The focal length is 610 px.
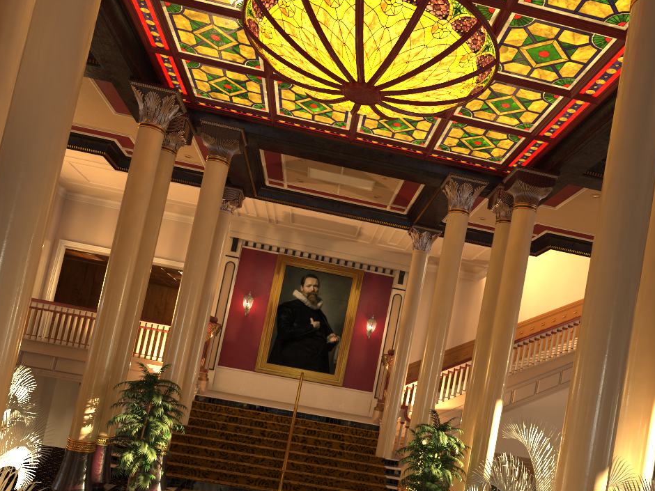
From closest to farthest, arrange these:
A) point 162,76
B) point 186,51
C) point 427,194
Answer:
1. point 186,51
2. point 162,76
3. point 427,194

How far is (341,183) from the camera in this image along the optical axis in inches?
489

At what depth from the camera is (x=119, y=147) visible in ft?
43.0

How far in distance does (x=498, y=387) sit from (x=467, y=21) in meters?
4.86

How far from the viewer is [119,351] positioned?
30.2 ft

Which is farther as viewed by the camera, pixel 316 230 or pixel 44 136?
pixel 316 230

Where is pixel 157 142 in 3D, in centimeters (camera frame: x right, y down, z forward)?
(-239, -141, 913)

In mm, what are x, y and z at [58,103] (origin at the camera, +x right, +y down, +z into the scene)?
(-1673, -855, 4114)

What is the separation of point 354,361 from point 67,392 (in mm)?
9372

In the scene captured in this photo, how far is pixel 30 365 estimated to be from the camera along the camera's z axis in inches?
532

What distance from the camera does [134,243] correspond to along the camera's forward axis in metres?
8.79

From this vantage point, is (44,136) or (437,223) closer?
(44,136)

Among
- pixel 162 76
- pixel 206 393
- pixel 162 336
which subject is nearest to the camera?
pixel 162 76

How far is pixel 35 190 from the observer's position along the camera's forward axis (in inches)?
157

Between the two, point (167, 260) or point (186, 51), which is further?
point (167, 260)

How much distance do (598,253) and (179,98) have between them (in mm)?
6805

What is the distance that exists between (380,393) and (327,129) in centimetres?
651

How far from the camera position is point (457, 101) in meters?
7.63

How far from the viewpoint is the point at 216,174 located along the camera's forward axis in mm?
9857

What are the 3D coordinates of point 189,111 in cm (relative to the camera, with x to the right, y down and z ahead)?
(-219, -206, 1028)

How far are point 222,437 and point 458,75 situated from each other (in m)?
8.31

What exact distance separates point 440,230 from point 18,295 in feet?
33.1

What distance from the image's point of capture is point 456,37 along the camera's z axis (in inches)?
258
